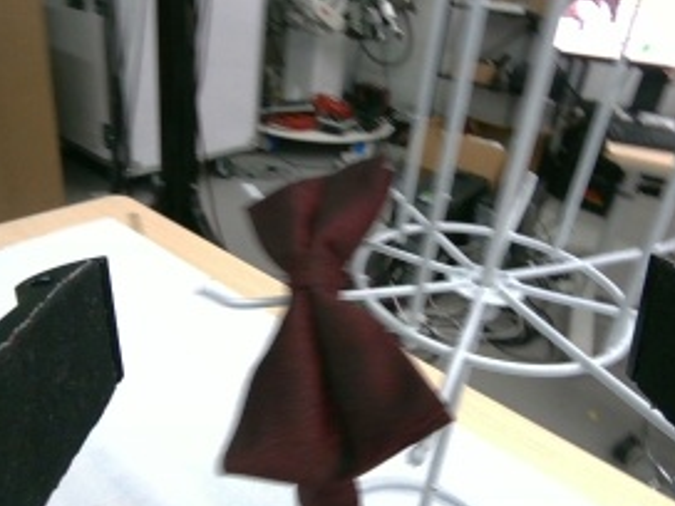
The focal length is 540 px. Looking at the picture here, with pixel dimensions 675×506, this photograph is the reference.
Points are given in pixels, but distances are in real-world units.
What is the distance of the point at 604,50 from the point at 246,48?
1625 mm

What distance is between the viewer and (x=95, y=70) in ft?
6.99

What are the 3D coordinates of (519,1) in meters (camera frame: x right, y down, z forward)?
(0.921, -1.276, 2.764)

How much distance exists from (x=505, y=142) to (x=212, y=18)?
57.78 inches

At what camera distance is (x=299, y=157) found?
298.7cm

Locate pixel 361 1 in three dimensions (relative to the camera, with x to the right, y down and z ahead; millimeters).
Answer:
(126, -1373, 2945)

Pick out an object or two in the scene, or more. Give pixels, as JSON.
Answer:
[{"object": "bow tie", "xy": [328, 358]}]

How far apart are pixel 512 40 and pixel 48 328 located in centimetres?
327.0

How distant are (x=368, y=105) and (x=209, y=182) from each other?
123.5 cm

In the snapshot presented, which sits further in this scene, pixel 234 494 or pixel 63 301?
pixel 234 494

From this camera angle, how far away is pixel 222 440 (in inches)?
14.78

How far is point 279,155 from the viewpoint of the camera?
2966 millimetres

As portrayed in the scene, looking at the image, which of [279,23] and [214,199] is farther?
[279,23]

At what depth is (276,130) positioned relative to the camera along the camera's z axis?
2.94 m

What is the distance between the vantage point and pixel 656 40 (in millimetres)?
1393

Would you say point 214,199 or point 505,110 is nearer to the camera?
point 214,199

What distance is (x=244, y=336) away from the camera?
48.3 cm

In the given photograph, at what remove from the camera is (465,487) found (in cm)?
36.4
